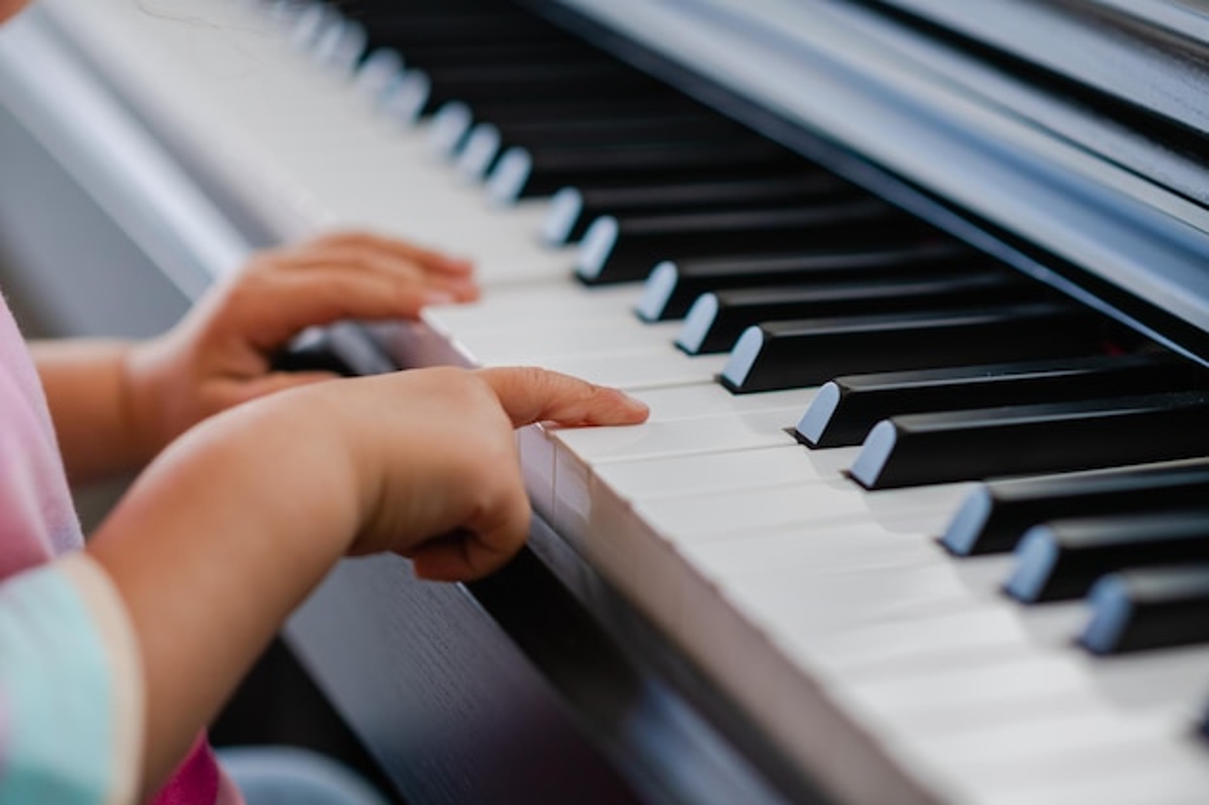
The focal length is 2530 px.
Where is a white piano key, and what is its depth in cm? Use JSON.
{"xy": [796, 508], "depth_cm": 43.3}
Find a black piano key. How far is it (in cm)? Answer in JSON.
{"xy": [982, 390], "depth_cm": 47.5}
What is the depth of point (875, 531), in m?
0.426
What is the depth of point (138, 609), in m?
0.411
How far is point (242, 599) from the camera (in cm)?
42.0
